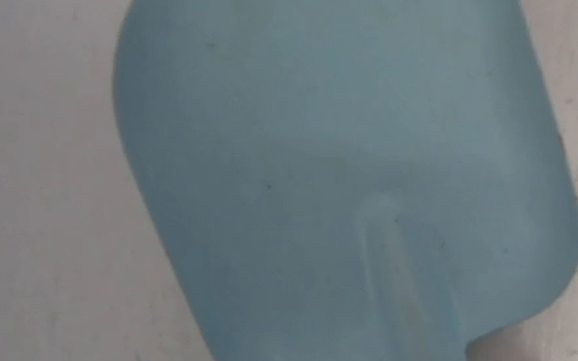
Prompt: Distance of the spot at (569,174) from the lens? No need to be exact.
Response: The spot at (569,174) sits about 8 cm away.

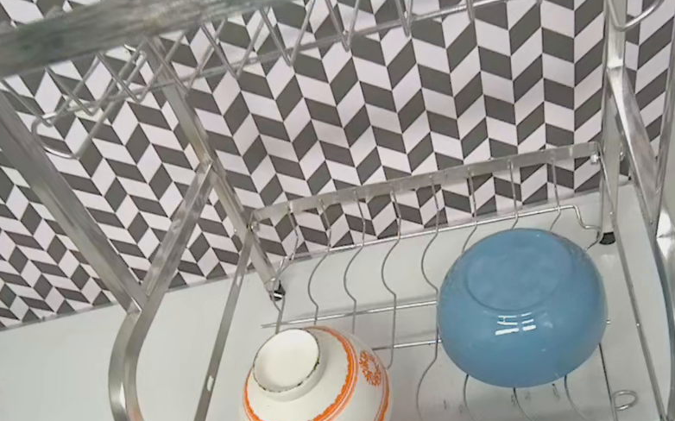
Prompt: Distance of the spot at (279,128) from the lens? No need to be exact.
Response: The spot at (279,128) sits about 55 cm away.

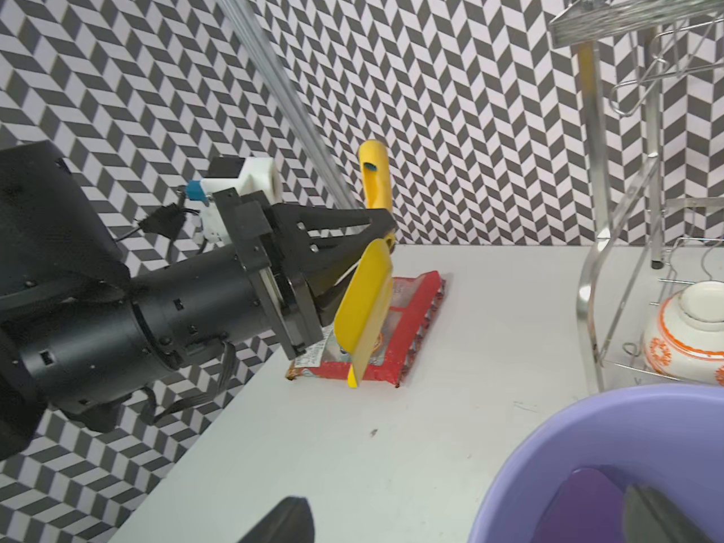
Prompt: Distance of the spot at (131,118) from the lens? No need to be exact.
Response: The spot at (131,118) sits about 64 cm away.

